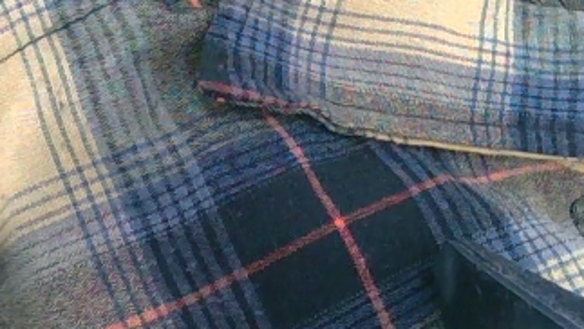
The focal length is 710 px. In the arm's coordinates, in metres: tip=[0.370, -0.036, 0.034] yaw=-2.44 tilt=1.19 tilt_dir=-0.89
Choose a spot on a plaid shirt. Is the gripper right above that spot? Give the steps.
Plaid shirt: pixel (217, 259)
Spot straight below the gripper: (212, 254)
Offset right in the image ≈ 0.001 m
Offset up in the image ≈ -0.002 m
Image right, in the arm's axes = (cos(yaw), sin(yaw)) = (cos(-2.44), sin(-2.44)) = (-0.764, -0.645)
Image up, in the arm's axes = (-sin(yaw), cos(yaw)) = (0.645, -0.764)
Move = offset right × image right + offset up × image up = 0.001 × (-0.764, -0.645) + (-0.002) × (0.645, -0.764) = (-0.002, 0.001) m
New position = tip + move = (0.370, -0.036) + (-0.002, 0.001) = (0.368, -0.035) m
Length of the move = √((-0.002)² + 0.001²) = 0.002 m
Lined up (within 0.02 m)? 0.002 < 0.02, so yes
